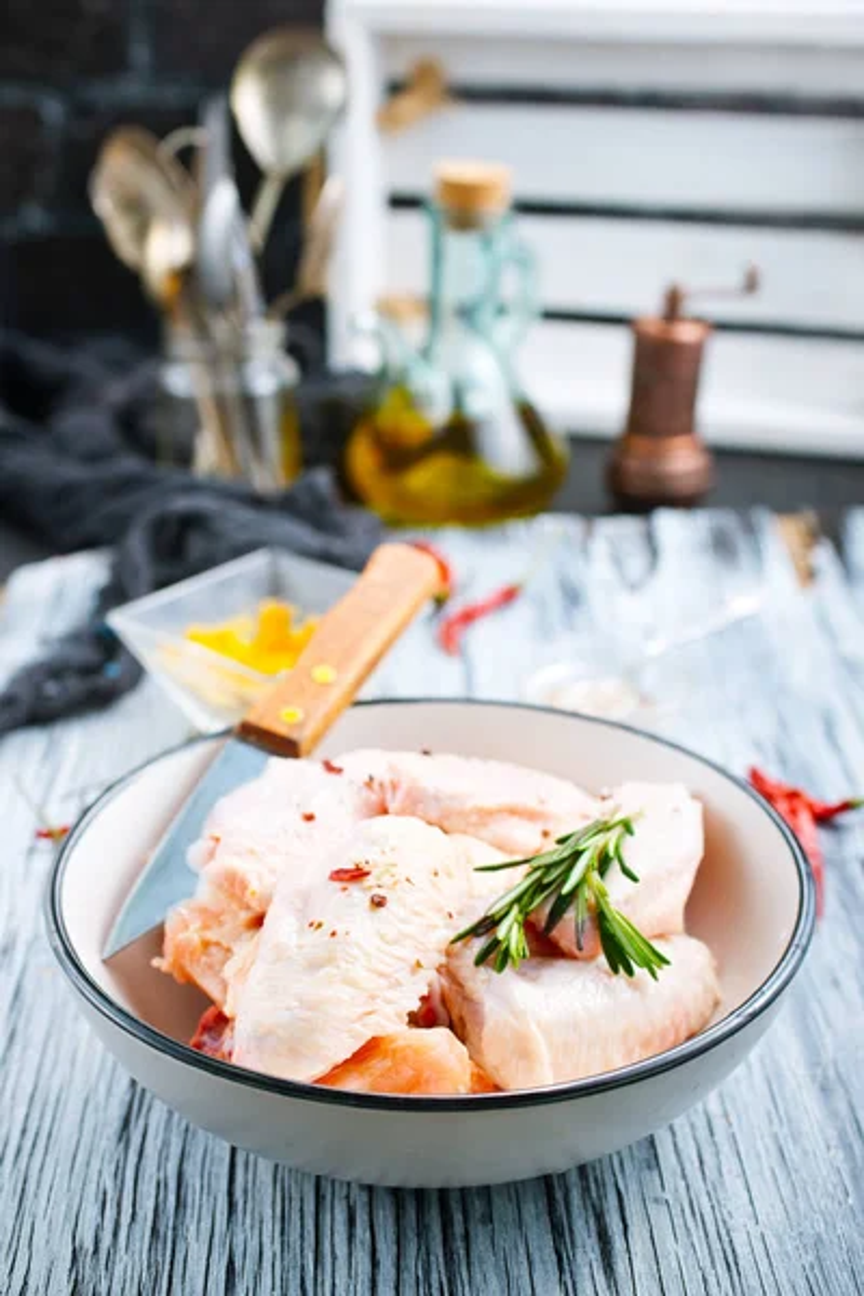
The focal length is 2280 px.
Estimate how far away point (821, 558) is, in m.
1.03
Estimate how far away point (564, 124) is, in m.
1.21
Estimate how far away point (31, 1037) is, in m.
0.72
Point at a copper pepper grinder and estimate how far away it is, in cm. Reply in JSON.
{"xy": [666, 407], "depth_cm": 111.3}
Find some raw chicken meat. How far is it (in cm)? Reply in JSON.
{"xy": [575, 1011], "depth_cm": 64.7}
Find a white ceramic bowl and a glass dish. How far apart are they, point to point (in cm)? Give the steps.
White ceramic bowl: pixel (443, 1128), depth ≈ 61.5 cm
Glass dish: pixel (219, 603), depth ≈ 90.8 cm
Difference across the image ≈ 17.2 cm
Depth difference = 90.8 - 61.5 = 29.3 cm
Total distance = sqrt(difference across the image^2 + depth difference^2) = sqrt(17.2^2 + 29.3^2) = 34.0 cm
